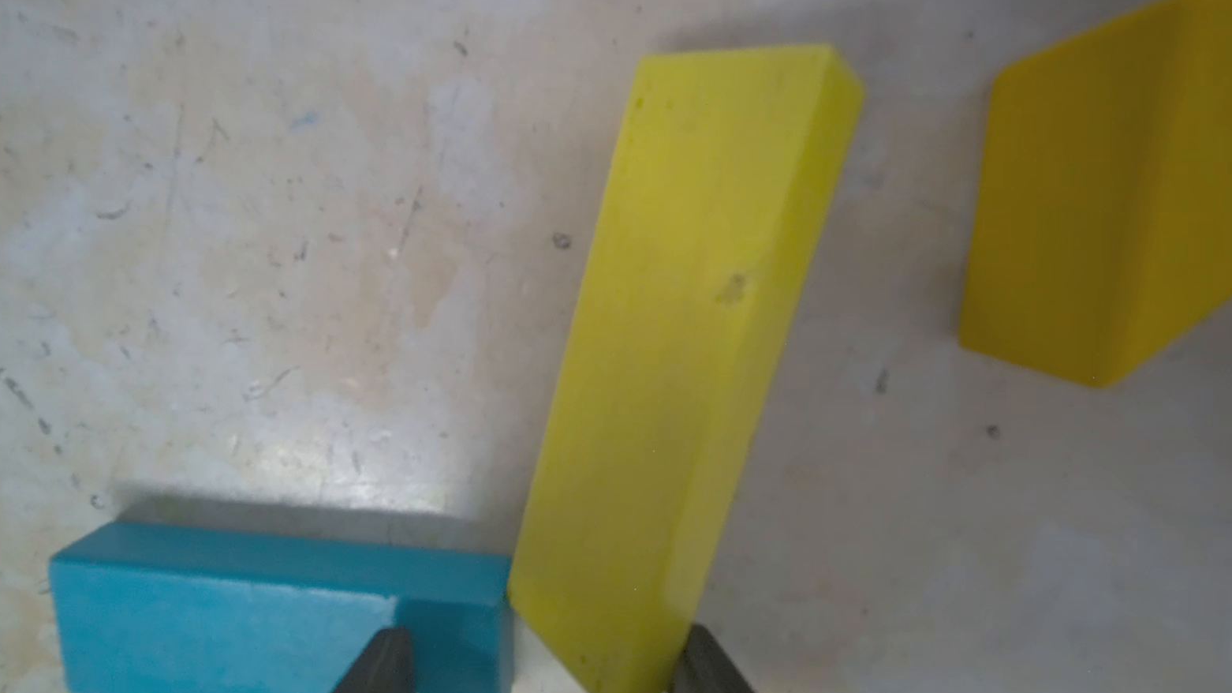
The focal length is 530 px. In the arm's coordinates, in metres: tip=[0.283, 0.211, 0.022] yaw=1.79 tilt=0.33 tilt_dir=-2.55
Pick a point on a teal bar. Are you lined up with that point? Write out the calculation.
Teal bar: at (258, 622)
Going straight down, the gripper lands at: (556, 603)
Error right in the image: about -0.054 m
Error up in the image: about 0.001 m
Image right, in the arm's axes = (cos(yaw), sin(yaw)) = (cos(1.79), sin(1.79)) = (-0.217, 0.976)
Image up, in the arm's axes = (-sin(yaw), cos(yaw)) = (-0.976, -0.217)
Move = error right * image right + error up * image up = -0.054 * (-0.217, 0.976) + 0.001 * (-0.976, -0.217) = (0.011, -0.053) m
New position = tip + move = (0.283, 0.211) + (0.011, -0.053) = (0.294, 0.158) m
Distance to move = sqrt(0.011^2 + (-0.053)^2) = 0.054 m
Lined up (within 0.02 m)? 0.054 >= 0.02, so no
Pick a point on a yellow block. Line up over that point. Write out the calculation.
Yellow block: at (1144, 188)
Going straight down, the gripper lands at: (556, 603)
Error right in the image: about 0.068 m
Error up in the image: about 0.072 m
Image right, in the arm's axes = (cos(yaw), sin(yaw)) = (cos(1.79), sin(1.79)) = (-0.217, 0.976)
Image up, in the arm's axes = (-sin(yaw), cos(yaw)) = (-0.976, -0.217)
Move = error right * image right + error up * image up = 0.068 * (-0.217, 0.976) + 0.072 * (-0.976, -0.217) = (-0.085, 0.051) m
New position = tip + move = (0.283, 0.211) + (-0.085, 0.051) = (0.198, 0.262) m
Distance to move = sqrt((-0.085)^2 + 0.051^2) = 0.099 m
Already lined up (within 0.02 m)? 0.099 >= 0.02, so no
